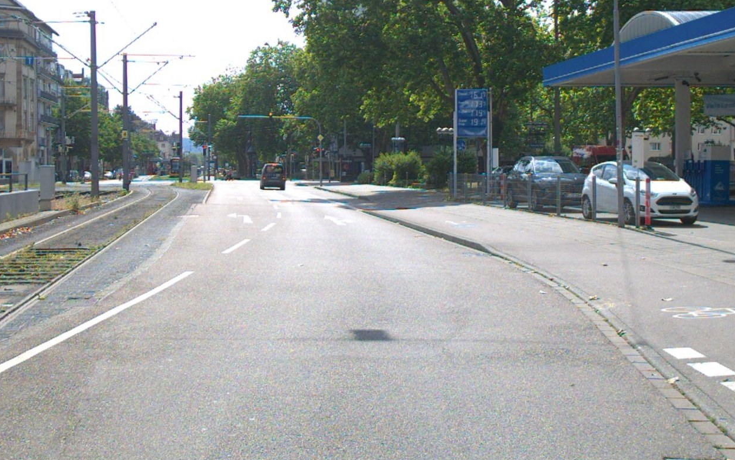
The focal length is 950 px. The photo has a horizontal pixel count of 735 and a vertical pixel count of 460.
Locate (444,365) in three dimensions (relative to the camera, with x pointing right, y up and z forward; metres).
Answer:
(0.62, -1.05, 7.80)

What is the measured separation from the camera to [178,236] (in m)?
20.2

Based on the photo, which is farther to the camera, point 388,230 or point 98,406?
point 388,230

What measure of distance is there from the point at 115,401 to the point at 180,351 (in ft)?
5.13

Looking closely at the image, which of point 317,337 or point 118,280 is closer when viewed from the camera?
point 317,337

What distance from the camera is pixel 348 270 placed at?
14.3m

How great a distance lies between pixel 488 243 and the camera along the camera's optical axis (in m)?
19.0

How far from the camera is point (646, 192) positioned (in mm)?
20777

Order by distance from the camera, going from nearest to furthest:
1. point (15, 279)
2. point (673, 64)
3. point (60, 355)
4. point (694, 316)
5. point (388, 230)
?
point (60, 355), point (694, 316), point (15, 279), point (388, 230), point (673, 64)

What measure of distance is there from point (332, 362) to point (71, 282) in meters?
6.09

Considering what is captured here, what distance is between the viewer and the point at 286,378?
23.6 ft

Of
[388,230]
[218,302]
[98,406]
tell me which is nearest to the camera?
[98,406]

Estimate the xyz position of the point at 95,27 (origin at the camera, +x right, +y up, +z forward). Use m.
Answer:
(-11.18, 7.92, 38.50)

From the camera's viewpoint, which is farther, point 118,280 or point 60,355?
point 118,280

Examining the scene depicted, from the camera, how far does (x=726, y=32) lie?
921 inches

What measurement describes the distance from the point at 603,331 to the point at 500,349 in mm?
1634

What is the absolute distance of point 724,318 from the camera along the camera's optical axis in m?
9.89

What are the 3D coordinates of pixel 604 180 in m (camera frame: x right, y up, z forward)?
(5.92, 1.20, 23.92)

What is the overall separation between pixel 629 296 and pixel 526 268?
3.56 metres

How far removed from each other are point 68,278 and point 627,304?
7320mm

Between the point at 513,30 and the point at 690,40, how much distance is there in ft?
91.3

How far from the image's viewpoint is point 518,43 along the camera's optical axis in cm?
5157

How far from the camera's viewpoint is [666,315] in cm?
1040
